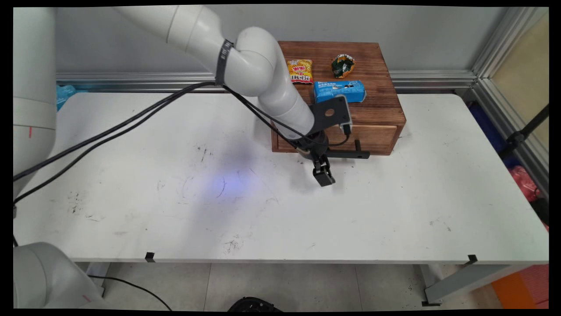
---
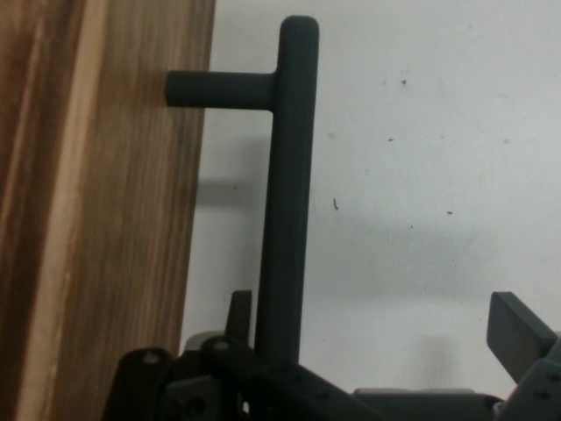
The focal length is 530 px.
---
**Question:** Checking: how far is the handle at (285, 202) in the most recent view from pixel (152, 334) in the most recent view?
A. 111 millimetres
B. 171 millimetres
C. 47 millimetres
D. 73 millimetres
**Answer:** D. 73 millimetres

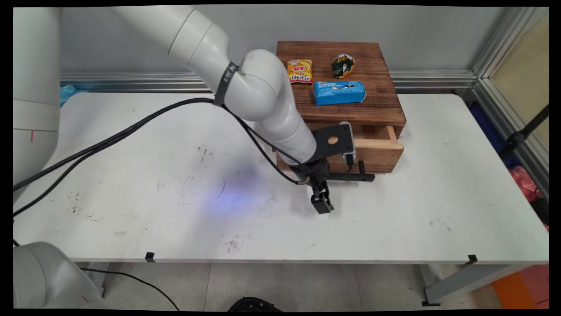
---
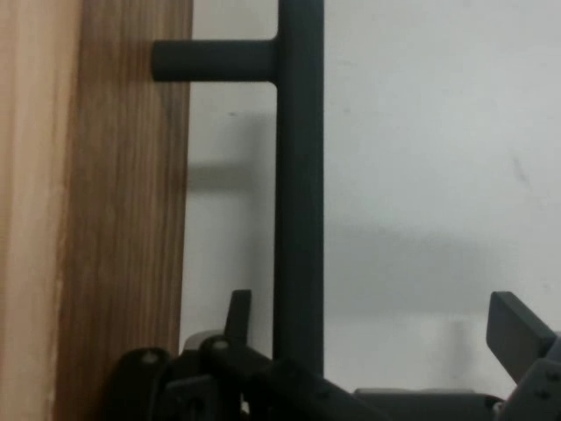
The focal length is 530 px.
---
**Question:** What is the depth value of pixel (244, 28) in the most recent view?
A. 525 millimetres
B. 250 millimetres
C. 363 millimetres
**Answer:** B. 250 millimetres

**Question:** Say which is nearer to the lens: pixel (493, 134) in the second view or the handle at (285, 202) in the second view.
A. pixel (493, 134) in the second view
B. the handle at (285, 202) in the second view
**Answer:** B. the handle at (285, 202) in the second view

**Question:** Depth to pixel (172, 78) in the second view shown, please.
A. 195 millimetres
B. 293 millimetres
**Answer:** A. 195 millimetres

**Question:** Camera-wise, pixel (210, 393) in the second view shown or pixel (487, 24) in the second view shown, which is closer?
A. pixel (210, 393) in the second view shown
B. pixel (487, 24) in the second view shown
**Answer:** A. pixel (210, 393) in the second view shown

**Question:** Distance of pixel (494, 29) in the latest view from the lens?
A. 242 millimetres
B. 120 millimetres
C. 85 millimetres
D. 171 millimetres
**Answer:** A. 242 millimetres

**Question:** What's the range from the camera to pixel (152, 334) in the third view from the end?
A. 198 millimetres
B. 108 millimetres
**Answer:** A. 198 millimetres

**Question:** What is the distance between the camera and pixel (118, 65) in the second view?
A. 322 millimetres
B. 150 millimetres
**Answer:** B. 150 millimetres

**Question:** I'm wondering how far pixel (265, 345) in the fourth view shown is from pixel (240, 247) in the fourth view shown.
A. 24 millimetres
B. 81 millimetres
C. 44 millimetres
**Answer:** C. 44 millimetres

